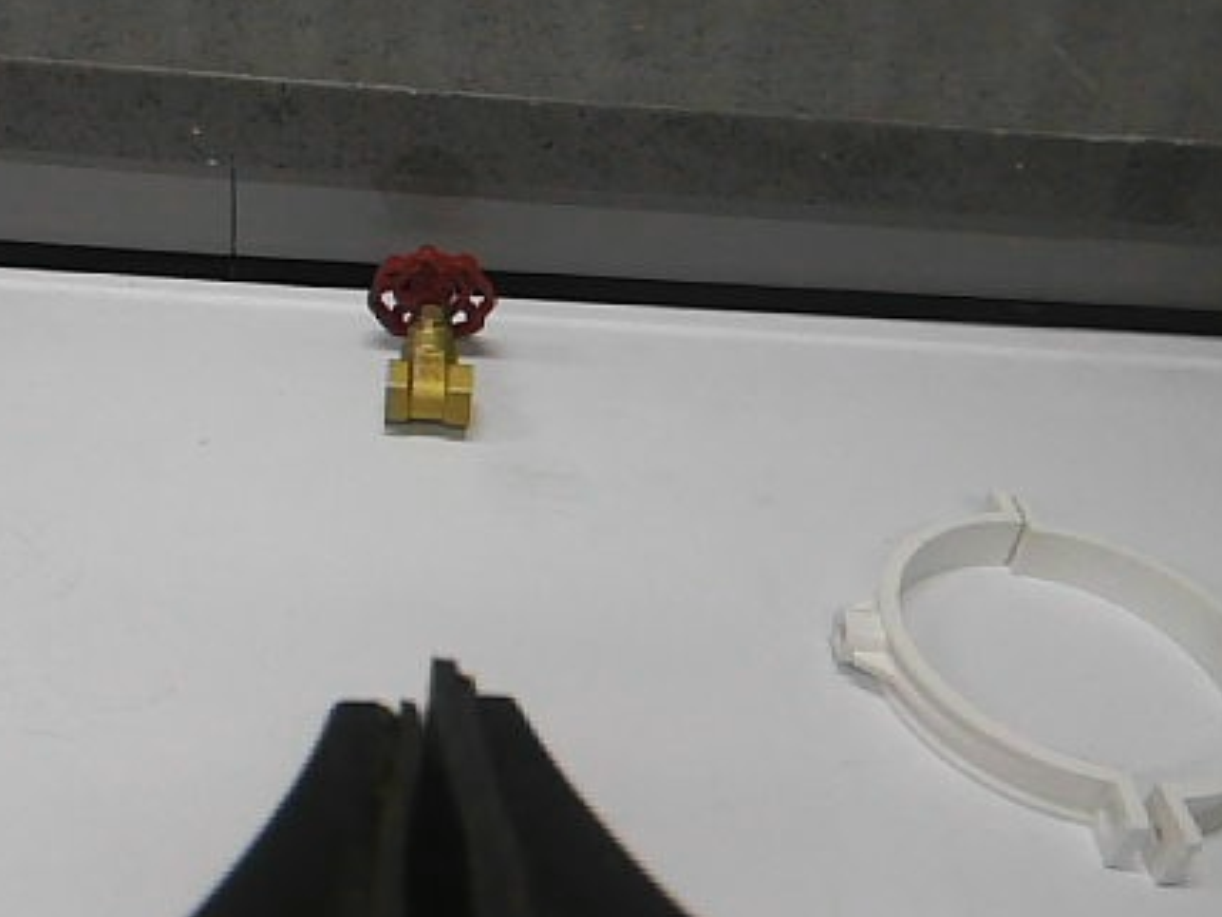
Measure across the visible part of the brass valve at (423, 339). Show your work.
True size ≈ 7.4 cm
Opposite edges: (405, 426), (442, 253)
Apparent size = sqrt((442 - 405)^2 + (426 - 253)^2) = 177 px
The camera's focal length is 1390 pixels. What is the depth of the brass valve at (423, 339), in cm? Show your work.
Depth = focal length * true size / apparent size = 1390 * 7.4 / 177 = 58.1 cm
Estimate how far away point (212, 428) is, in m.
0.54
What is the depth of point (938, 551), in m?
0.50
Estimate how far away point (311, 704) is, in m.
0.43
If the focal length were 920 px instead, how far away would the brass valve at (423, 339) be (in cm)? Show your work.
Depth = focal length * true size / apparent size = 920 * 7.4 / 177 = 38.5 cm
